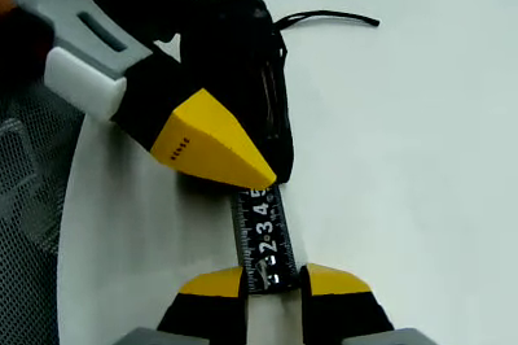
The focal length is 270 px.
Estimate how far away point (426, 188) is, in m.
0.145
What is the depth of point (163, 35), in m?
0.158
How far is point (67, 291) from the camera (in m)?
0.114
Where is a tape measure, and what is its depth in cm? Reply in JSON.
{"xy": [262, 232], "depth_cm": 12.5}
